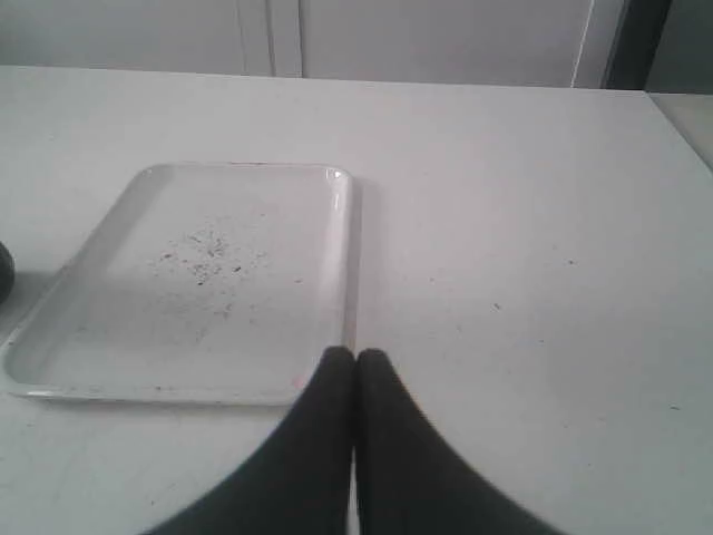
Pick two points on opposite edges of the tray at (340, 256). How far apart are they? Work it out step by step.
True span ≈ 20.1 cm
Edge pixels: (56, 280), (353, 287)
Apparent span = √((353 - 56)² + (287 - 280)²) = 297 px
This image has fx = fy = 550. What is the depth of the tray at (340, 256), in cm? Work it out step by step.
Distance = focal length × true span / apparent span = 550 × 20.1 / 297 = 37.2 cm
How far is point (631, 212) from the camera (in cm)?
46.1
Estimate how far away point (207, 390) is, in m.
0.311
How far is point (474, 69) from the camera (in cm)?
113.5
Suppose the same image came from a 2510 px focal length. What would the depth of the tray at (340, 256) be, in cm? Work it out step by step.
Distance = focal length × true span / apparent span = 2510 × 20.1 / 297 = 169.9 cm
